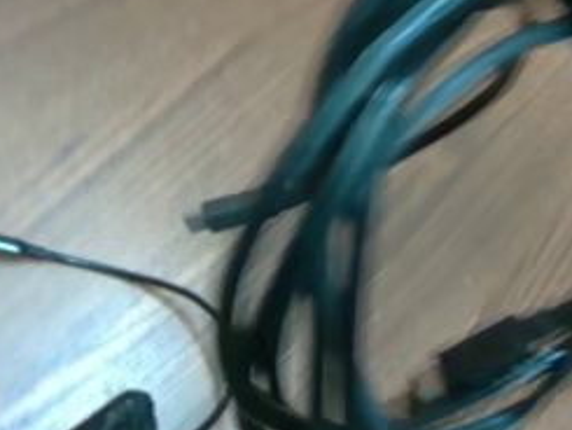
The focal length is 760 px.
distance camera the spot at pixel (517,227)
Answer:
About 59.3 cm
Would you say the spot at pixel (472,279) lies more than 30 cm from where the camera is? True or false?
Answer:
True
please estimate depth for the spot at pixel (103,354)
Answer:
About 48.8 cm
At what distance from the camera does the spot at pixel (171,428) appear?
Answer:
About 47.8 cm
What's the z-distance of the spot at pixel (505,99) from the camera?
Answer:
About 64.8 cm
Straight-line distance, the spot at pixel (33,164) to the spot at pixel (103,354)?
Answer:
About 13.8 cm
